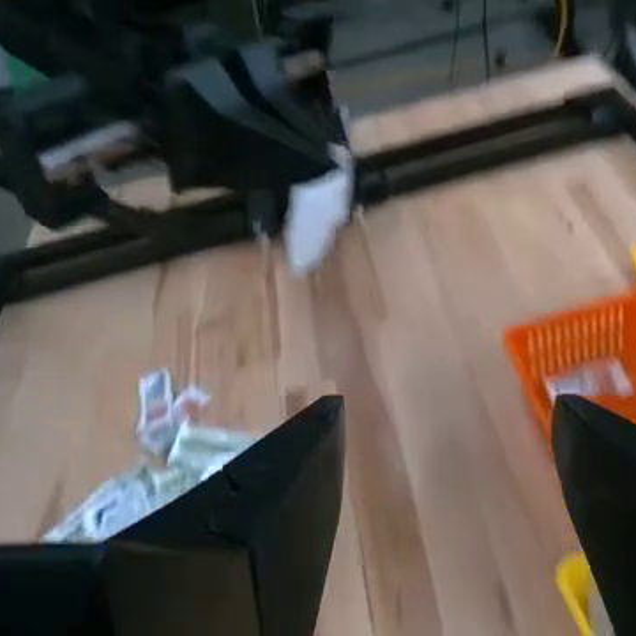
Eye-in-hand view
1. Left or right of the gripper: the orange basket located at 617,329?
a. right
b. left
a.
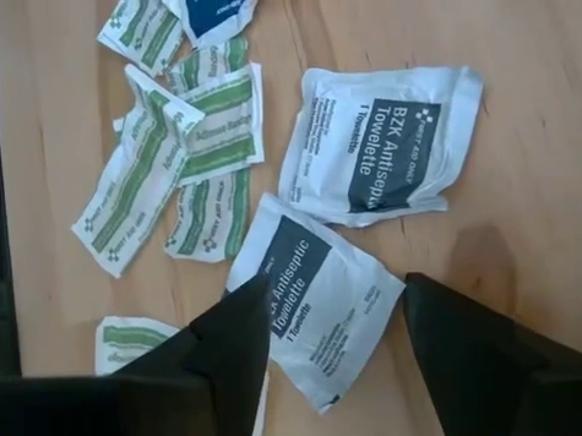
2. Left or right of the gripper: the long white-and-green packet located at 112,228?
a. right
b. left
b.
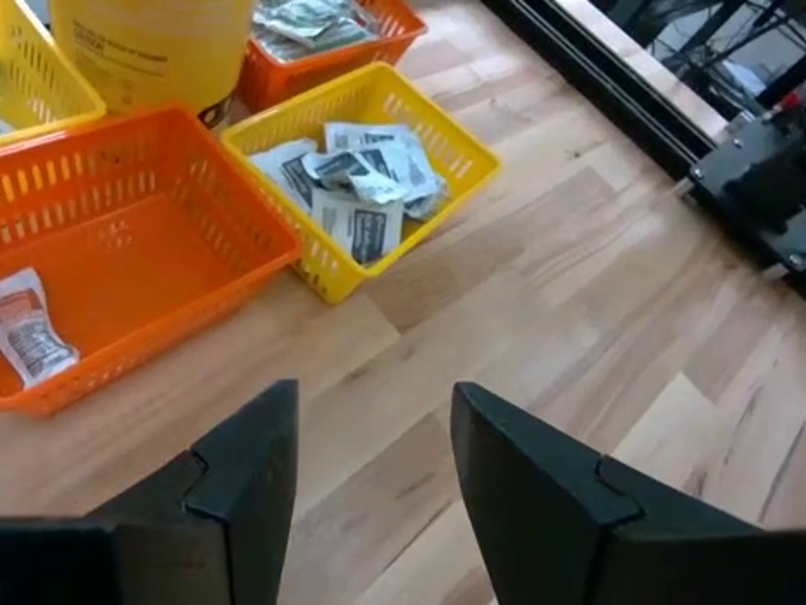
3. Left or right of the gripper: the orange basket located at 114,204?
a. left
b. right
a.
